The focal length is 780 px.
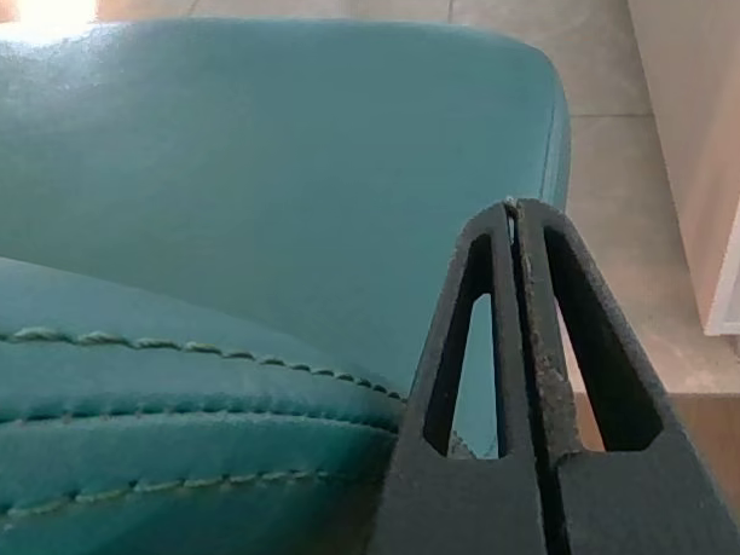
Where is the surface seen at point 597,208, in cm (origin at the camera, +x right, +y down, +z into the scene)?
(37.3, -11.2, 122.6)

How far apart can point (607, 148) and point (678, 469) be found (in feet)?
4.399

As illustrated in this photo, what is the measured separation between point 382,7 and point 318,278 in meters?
1.582

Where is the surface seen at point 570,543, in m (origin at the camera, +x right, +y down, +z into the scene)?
(0.018, 0.024, 0.068)

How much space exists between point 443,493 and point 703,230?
2.998 feet

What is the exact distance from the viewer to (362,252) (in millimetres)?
338

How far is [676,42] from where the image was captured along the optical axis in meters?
1.031

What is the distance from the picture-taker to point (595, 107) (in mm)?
1416

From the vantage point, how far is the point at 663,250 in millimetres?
1142

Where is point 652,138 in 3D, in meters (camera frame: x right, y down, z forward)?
(0.506, -0.248, 1.329)

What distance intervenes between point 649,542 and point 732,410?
3.231 feet

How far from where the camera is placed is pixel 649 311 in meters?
1.058

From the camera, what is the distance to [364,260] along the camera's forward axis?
334 millimetres

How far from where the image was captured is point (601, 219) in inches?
47.49

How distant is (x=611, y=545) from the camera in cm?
6.8

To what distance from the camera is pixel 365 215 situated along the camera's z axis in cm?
35.0
